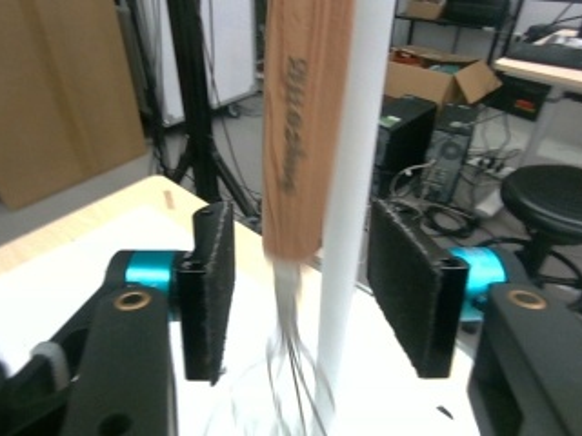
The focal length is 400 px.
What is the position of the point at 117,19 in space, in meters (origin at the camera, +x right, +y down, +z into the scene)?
(-0.793, -0.910, 1.739)

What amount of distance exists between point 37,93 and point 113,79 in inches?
13.98

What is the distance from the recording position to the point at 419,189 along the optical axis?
5.647 ft

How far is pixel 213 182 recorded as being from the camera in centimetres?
155.3

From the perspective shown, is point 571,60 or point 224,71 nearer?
point 571,60

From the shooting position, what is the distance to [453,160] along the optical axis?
61.92 inches

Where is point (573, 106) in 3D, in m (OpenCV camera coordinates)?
(1.047, -0.416, 1.542)

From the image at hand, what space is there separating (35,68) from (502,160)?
2092mm

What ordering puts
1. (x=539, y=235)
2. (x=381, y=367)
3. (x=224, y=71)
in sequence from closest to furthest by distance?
(x=381, y=367) < (x=539, y=235) < (x=224, y=71)

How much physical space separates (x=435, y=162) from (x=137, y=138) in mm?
1474

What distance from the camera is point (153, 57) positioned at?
1281 mm

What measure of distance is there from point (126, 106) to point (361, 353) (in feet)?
6.195

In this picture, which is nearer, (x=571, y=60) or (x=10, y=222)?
(x=571, y=60)

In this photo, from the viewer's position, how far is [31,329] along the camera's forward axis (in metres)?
0.457

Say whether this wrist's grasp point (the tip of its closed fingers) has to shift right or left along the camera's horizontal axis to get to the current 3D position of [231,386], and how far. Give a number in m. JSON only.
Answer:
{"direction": "left", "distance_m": 0.062}

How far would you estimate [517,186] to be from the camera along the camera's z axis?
1073 millimetres

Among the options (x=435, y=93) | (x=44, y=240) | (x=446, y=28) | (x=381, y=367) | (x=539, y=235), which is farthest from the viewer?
(x=446, y=28)

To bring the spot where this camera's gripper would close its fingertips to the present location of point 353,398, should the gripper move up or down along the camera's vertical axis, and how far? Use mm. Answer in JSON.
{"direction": "down", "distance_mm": 169}

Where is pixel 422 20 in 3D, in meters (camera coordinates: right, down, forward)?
(0.799, -1.203, 2.462)

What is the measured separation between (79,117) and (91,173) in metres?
0.295

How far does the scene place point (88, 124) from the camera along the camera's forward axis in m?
1.808

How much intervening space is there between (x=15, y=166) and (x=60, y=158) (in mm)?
195

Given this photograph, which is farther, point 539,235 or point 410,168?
point 410,168

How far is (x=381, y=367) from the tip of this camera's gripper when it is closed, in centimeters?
35.2

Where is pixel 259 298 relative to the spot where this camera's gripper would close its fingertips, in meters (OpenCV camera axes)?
(-0.042, 0.097, 0.392)

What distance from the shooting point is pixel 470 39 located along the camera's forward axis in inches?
100.40

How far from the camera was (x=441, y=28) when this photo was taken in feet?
8.684
